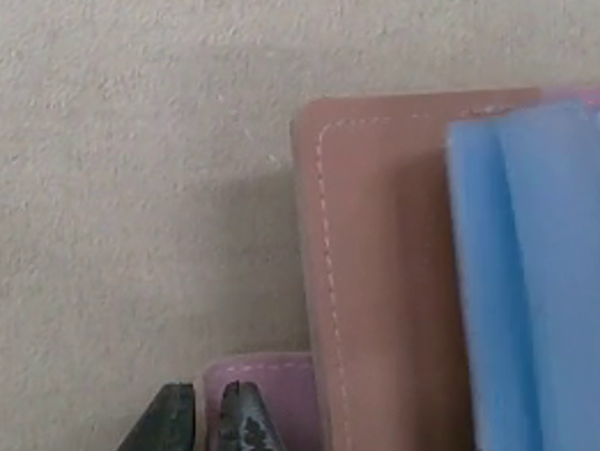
Input: How far off is the spot at (x=256, y=417) from whoever took this picture?
Output: 12.3 cm
Input: What is the depth separation between the spot at (x=396, y=376) and the spot at (x=141, y=196), the farther of the two?
Output: 2.3 cm
Input: Depth of the spot at (x=327, y=245) from the viewer?
Output: 13.9 cm
Input: Distance of the spot at (x=70, y=130) relative to the spot at (x=327, y=245)?
Output: 5.4 cm
Input: Please tell me the depth of the spot at (x=417, y=219) as seen from the camera.
Output: 14.2 cm
Input: Need the farther of the spot at (x=70, y=130) and the spot at (x=591, y=369) from the camera.
Output: the spot at (x=70, y=130)
Input: From the spot at (x=141, y=196), how far is the spot at (x=417, y=219)?
Output: 5.3 cm
